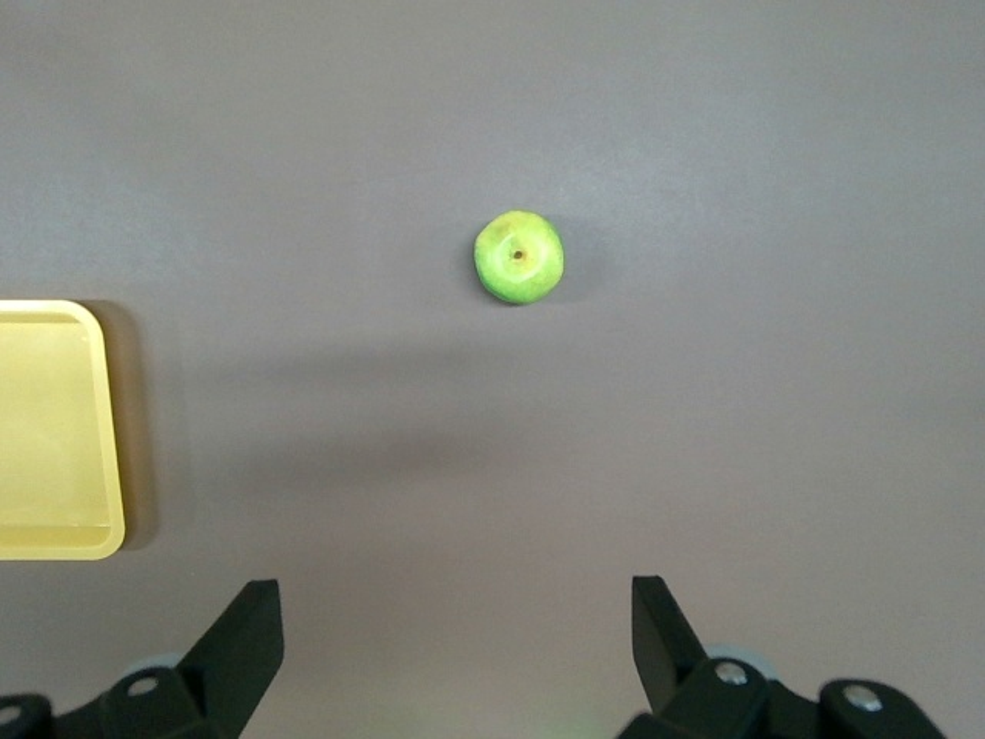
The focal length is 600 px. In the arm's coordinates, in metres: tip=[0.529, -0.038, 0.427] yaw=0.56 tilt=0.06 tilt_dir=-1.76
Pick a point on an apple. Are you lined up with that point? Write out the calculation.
Apple: at (517, 250)
Going straight down, the gripper lands at: (499, 362)
Offset right in the picture ≈ 0.019 m
Offset up in the picture ≈ 0.106 m
Picture right, in the arm's axes = (cos(yaw), sin(yaw)) = (cos(0.56), sin(0.56)) = (0.847, 0.531)
Picture up, in the arm's axes = (-sin(yaw), cos(yaw)) = (-0.531, 0.847)
Move = offset right · picture right + offset up · picture up = 0.019 · (0.847, 0.531) + 0.106 · (-0.531, 0.847) = (-0.040, 0.100) m
Target = tip + move = (0.529, -0.038) + (-0.040, 0.100) = (0.489, 0.062) m
Length of the move = √((-0.040)² + 0.100²) = 0.108 m
Lined up (within 0.02 m)? 0.108 ≥ 0.02, so no
